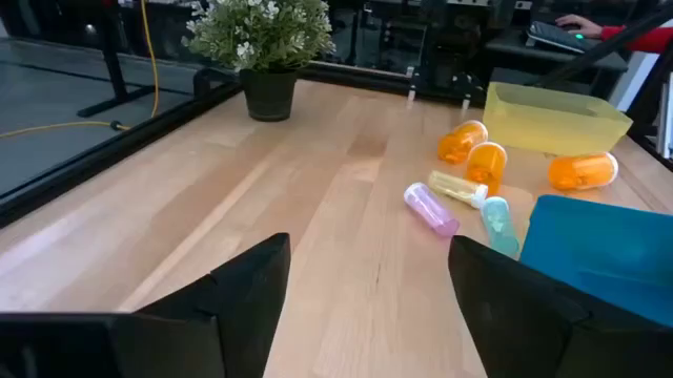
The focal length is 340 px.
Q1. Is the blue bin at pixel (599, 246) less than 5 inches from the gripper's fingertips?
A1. no

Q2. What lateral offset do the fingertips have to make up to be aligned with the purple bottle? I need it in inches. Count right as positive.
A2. +2.9

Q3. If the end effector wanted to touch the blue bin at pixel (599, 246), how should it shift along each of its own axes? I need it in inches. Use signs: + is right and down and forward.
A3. [+8.5, +3.5, +6.4]

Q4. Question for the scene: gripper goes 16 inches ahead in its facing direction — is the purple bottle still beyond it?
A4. no

